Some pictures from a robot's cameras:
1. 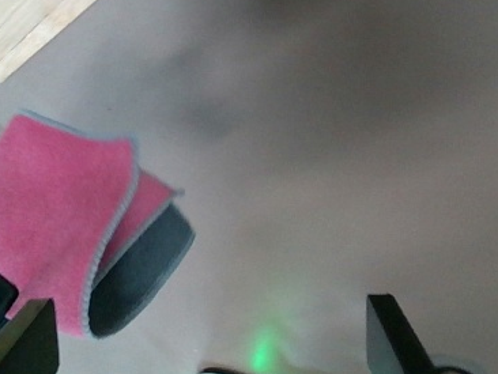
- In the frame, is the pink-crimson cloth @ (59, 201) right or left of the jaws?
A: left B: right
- A
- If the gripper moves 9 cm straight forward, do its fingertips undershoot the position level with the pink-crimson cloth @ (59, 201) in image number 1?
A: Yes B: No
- A
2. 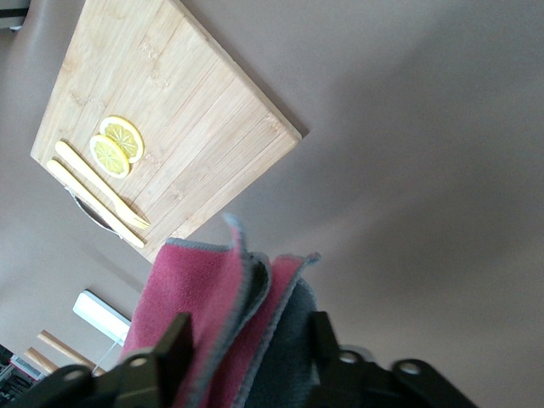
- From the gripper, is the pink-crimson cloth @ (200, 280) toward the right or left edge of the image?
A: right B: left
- B
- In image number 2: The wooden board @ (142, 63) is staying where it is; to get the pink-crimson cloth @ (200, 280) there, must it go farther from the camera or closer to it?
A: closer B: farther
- B
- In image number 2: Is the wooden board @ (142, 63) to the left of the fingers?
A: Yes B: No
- A
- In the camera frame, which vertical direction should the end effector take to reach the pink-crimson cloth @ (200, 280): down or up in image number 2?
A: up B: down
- A
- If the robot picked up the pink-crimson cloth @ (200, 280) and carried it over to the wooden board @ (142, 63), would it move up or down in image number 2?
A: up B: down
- A
